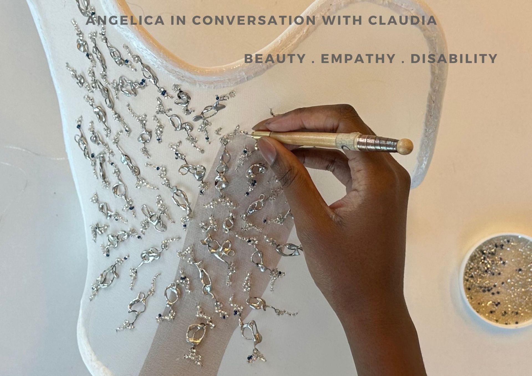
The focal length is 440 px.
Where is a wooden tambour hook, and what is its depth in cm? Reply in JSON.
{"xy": [340, 140], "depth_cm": 30.6}
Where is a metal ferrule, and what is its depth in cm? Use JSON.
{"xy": [376, 143], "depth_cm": 29.0}
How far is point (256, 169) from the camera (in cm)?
35.3
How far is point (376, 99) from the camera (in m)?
0.391
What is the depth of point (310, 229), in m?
0.338
